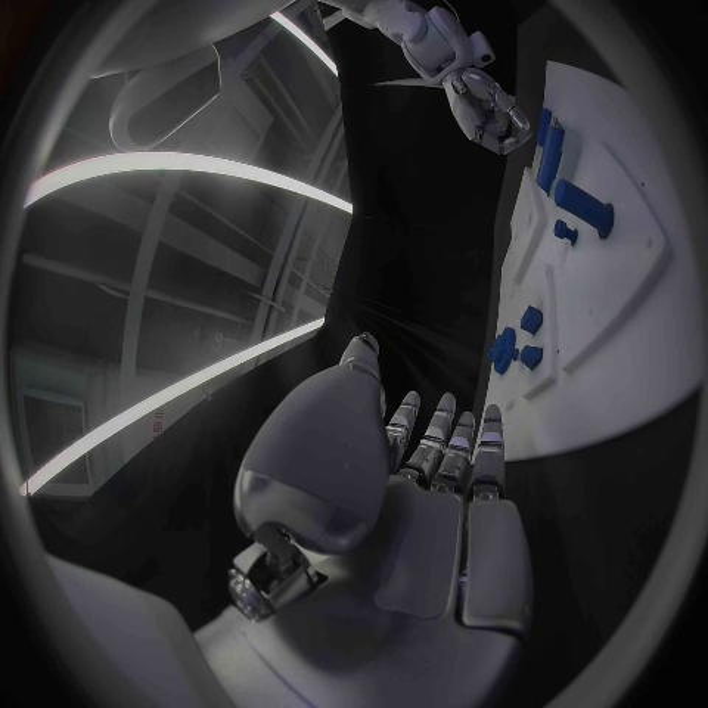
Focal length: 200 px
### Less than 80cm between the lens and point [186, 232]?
No.

